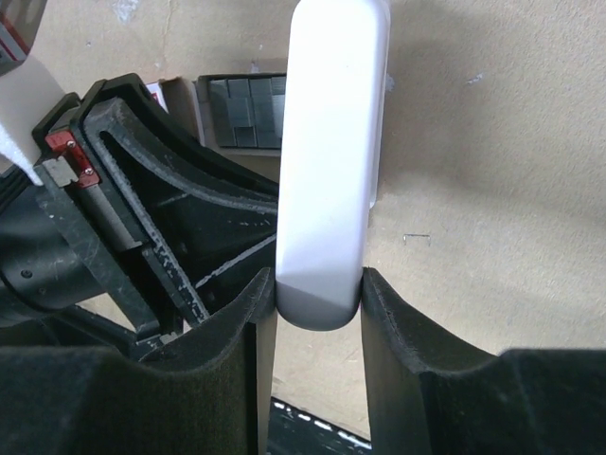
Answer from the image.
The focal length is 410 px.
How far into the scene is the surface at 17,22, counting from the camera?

13.4 centimetres

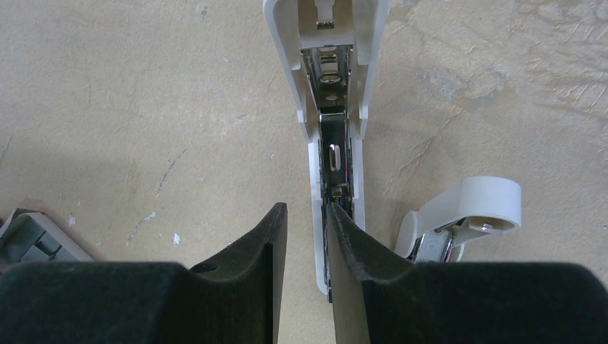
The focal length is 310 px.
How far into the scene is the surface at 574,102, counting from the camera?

16.8 centimetres

